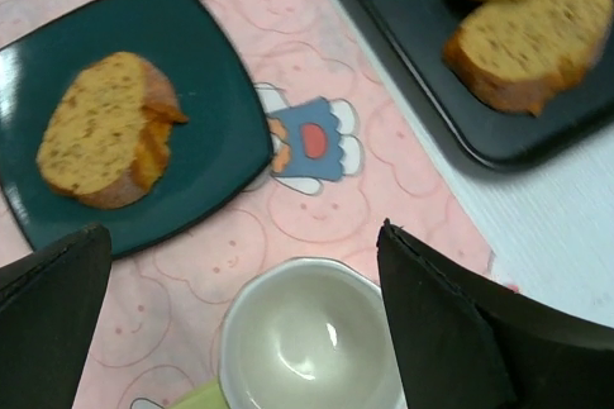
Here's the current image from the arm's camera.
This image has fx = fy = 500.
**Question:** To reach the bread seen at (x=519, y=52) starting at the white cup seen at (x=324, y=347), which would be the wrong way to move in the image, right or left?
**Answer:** left

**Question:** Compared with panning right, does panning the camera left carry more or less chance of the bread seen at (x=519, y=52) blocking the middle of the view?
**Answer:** less

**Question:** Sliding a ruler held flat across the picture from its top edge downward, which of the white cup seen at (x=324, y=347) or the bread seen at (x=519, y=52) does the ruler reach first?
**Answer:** the bread

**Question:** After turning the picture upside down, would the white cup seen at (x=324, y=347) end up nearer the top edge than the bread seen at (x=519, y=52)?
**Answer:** yes

